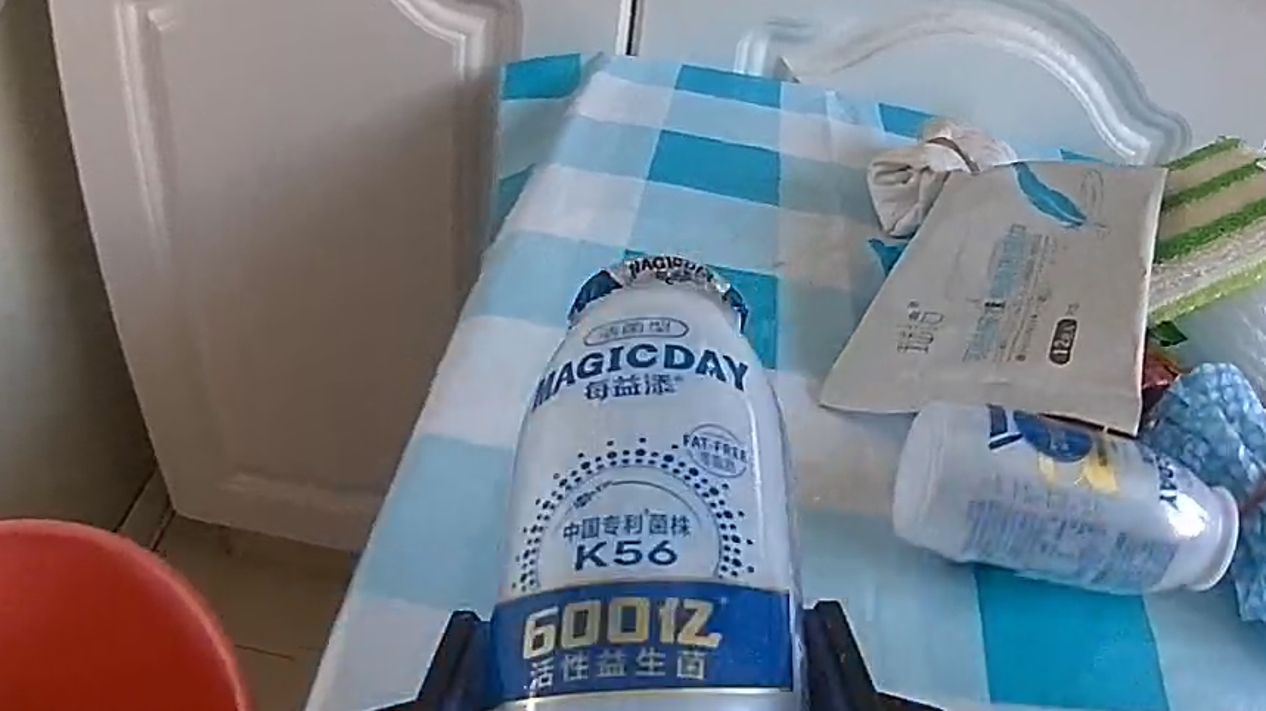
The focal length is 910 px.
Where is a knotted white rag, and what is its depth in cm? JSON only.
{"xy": [919, 173], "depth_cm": 34.6}
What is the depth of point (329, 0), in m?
0.473
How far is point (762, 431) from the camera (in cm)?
12.6
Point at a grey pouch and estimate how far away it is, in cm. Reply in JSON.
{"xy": [1015, 298], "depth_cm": 26.8}
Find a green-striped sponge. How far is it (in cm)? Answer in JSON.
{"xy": [1251, 217], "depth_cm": 26.1}
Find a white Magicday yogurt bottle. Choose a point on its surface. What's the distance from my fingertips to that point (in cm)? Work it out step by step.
Where the fingertips would meet: pixel (644, 640), depth ≈ 13.1 cm
White Magicday yogurt bottle: pixel (642, 549), depth ≈ 10.5 cm
Ahead = object depth − fingertip depth = 10.5 − 13.1 = -2.6 cm
Right of the fingertips ≈ 0.0 cm
Down from the fingertips ≈ -1.8 cm
Distance = √(ahead² + right² + down²) = √((-2.6)² + 0.0² + (-1.8)²) = 3.2 cm
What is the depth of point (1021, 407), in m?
0.239
